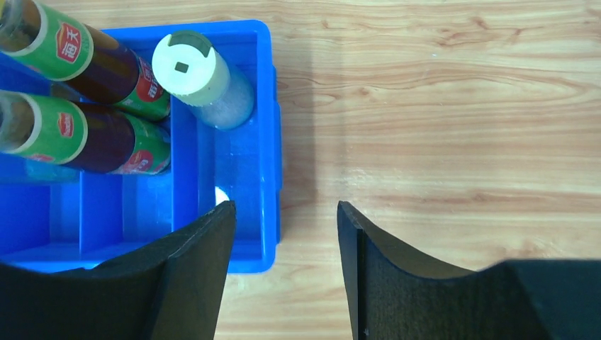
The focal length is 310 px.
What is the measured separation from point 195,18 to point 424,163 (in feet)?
0.955

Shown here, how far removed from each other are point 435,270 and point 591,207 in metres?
0.353

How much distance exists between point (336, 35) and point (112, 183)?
0.278m

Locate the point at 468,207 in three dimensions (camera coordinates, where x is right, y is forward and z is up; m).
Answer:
(0.173, 0.308, -0.039)

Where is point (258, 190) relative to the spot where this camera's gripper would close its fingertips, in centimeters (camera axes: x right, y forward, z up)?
(-3.5, 16.8, -0.4)

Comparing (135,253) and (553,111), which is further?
(553,111)

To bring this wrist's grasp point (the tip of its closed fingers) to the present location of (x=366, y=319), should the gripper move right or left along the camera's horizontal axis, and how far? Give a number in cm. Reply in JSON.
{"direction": "right", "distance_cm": 2.6}

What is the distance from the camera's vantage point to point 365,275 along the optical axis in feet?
0.288

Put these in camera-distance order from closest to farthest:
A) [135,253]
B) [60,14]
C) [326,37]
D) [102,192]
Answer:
[135,253], [60,14], [102,192], [326,37]

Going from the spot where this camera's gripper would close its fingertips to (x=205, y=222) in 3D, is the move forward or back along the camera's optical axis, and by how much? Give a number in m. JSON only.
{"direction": "back", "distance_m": 0.037}

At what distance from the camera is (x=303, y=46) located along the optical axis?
32.4 centimetres

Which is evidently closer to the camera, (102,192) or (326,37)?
(102,192)

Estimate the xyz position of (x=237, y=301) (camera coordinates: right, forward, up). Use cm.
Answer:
(-6.2, 31.6, -13.8)

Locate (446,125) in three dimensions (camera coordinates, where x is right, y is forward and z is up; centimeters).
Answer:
(15.4, 31.3, 4.4)

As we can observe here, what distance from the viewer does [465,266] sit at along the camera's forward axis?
0.306 m

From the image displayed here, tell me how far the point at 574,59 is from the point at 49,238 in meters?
0.579

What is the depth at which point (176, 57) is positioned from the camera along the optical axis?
21.3cm

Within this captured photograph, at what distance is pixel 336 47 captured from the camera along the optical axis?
32.2cm

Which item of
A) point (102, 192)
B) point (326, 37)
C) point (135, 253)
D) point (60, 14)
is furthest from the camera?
point (326, 37)

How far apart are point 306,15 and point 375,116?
0.132 meters

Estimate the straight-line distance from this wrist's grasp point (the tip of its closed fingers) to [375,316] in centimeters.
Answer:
7.8

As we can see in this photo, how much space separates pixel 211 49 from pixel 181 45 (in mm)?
23

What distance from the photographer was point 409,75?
0.317 m

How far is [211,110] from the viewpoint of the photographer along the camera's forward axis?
10.04 inches

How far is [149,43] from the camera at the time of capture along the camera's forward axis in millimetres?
252

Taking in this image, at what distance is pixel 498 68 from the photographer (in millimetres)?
312
